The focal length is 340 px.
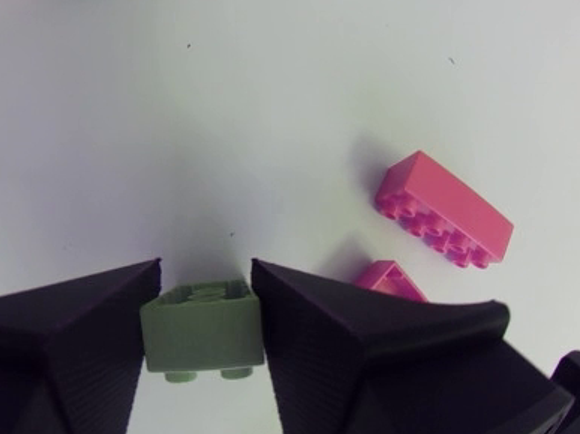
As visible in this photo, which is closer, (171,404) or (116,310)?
(116,310)

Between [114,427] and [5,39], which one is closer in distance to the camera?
[114,427]

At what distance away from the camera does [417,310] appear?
54 mm

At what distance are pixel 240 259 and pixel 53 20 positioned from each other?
0.182m

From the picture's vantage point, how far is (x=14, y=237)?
13.1cm

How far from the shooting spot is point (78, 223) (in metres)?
0.138

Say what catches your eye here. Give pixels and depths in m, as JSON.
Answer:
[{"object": "olive brick", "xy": [204, 326], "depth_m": 0.081}]

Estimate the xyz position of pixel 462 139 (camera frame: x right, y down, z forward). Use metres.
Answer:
(0.099, -0.039, 0.171)

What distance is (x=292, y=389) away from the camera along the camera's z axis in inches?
2.70

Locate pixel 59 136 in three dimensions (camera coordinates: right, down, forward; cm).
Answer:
(-11.5, -3.9, 14.0)

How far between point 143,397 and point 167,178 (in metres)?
0.106

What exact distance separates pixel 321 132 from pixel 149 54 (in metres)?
0.097

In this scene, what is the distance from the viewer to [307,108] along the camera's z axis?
159 millimetres

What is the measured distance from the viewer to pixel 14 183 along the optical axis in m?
0.134

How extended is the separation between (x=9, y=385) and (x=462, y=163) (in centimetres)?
19.7

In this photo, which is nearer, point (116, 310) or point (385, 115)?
point (116, 310)

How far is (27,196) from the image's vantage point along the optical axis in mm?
134

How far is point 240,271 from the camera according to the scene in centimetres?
14.7
